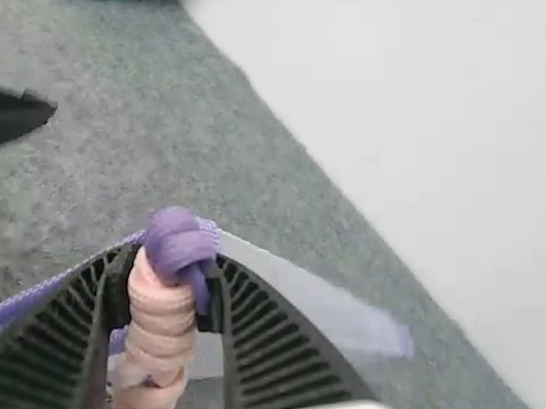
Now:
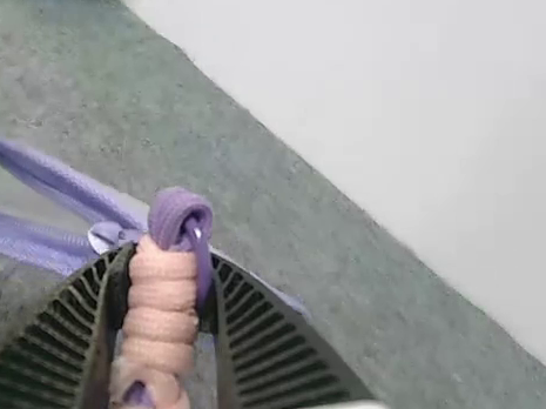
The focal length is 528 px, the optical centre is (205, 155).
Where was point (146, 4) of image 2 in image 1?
[212, 18]
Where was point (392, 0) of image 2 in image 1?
[484, 55]
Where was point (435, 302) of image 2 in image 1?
[482, 394]
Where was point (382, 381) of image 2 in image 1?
out of view
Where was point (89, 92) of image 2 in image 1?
[138, 115]
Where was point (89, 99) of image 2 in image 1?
[137, 123]
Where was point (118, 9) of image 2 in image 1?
[182, 22]
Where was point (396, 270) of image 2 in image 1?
[444, 351]
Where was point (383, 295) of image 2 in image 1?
[425, 381]
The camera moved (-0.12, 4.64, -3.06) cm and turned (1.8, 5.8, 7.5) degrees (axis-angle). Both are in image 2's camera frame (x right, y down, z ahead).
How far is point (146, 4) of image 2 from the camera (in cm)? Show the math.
Match in image 1: (212, 18)
Lens distortion: small
Without the rotation = (212, 18) rotated by (-1.8, -5.8, -7.5) degrees = (142, 39)
Shift in y = 39 - 4 = 35 px
Pixels from centre = 39 - 155 = -116 px
Depth = (focal length · move down - pixels from centre · move ahead) / shift = (528 · 4.64 - (-116) · (-3.06)) / 35 = (2449.92 - 354.96) / 35 = 2094.96 / 35 = 59.9 cm
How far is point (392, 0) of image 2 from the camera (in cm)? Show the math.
Match in image 1: (484, 55)
Lens distortion: small
Without the rotation = (484, 55) rotated by (-1.8, -5.8, -7.5) degrees = (404, 46)
Shift in y = 46 - 0 = 46 px
Pixels from centre = 46 - 155 = -109 px
Depth = (focal length · move down - pixels from centre · move ahead) / shift = (528 · 4.64 - (-109) · (-3.06)) / 46 = (2449.92 - 333.54) / 46 = 2116.38 / 46 = 46.0 cm
